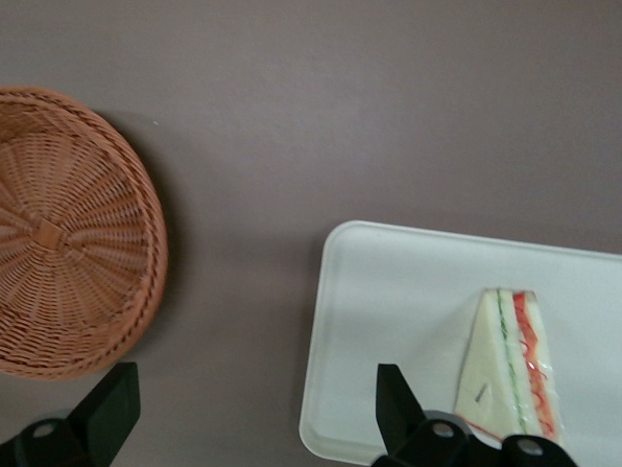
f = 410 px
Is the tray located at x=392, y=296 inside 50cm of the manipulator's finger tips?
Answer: yes
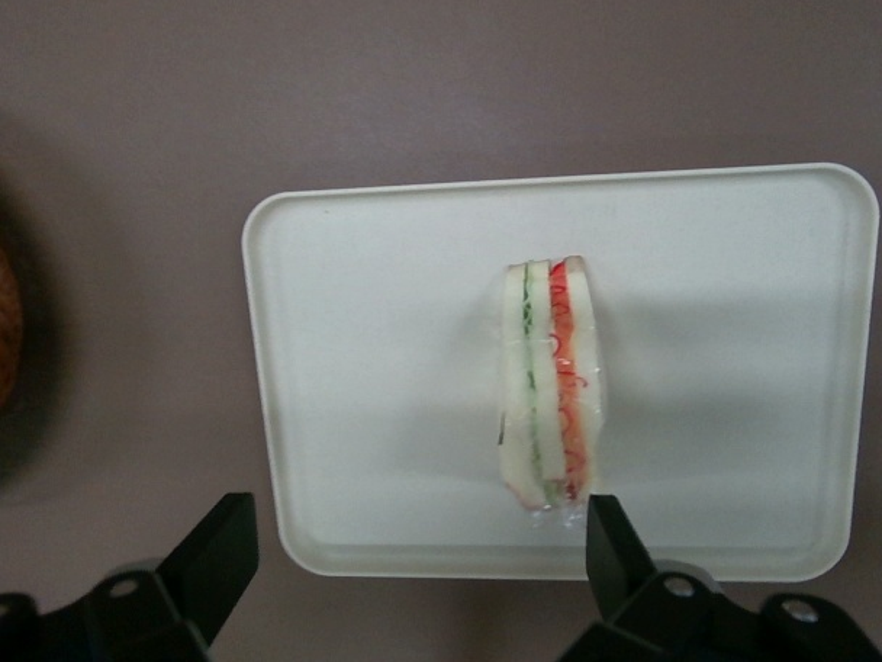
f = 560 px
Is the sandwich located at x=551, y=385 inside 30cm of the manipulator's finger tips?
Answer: yes
